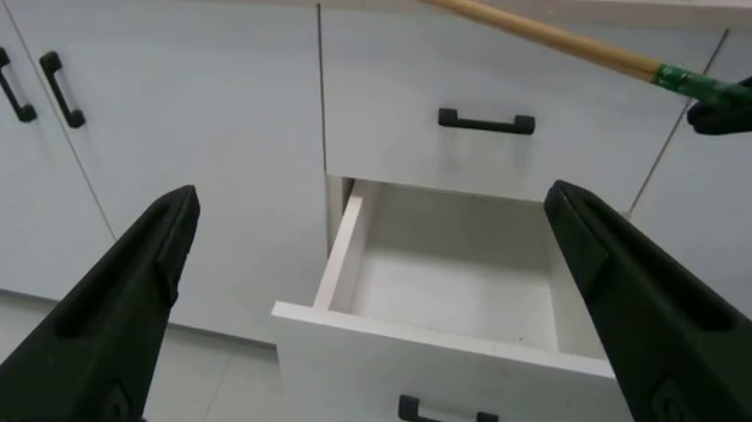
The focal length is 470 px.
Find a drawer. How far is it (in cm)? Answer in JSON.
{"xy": [411, 65], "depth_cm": 48.9}
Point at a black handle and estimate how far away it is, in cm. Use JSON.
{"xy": [51, 64], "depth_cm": 56.9}
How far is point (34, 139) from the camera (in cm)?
67.9
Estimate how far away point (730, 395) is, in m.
0.069
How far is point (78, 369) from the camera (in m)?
0.074
